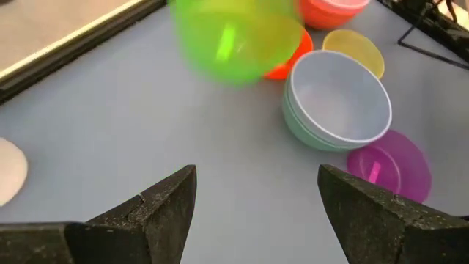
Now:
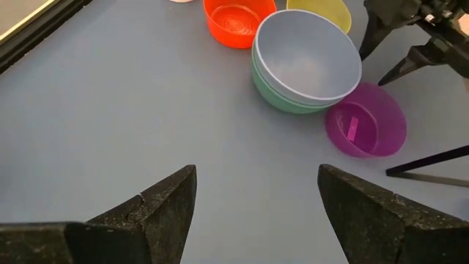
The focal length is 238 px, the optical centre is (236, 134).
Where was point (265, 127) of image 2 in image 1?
[287, 158]
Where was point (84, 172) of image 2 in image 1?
[110, 175]
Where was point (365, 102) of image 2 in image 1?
[390, 149]
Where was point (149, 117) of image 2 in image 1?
[178, 132]
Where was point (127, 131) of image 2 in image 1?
[156, 142]
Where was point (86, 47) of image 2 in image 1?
[132, 59]
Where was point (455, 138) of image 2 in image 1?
out of view
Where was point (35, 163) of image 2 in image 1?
[69, 159]
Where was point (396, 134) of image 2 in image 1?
[419, 186]
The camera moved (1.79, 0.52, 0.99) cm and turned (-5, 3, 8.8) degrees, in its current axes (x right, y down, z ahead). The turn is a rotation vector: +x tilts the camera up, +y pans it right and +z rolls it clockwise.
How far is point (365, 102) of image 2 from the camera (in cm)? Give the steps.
Same point in image 1: (390, 149)
Lens distortion: small
With the camera's turn undone = (390, 149) rotated by (5, -3, -8.8) degrees = (372, 106)
Parallax in x = 372 − 365 = 7 px, too small to triangulate
Depth ≈ 40.6 cm
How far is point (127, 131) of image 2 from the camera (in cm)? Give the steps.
Same point in image 1: (156, 142)
Lens distortion: small
With the camera's turn undone = (156, 142) rotated by (5, -3, -8.8) degrees = (143, 135)
Parallax in x = 143 − 127 = 16 px
Pixels from centre = 143 − 236 = -93 px
Depth = (focal length × move right − pixels from centre × move ahead) ÷ parallax = (238 × 1.79 − (-93) × 0.99) ÷ 16 = (426.02 − (-92.07)) ÷ 16 = 518.09 ÷ 16 = 32.4 cm
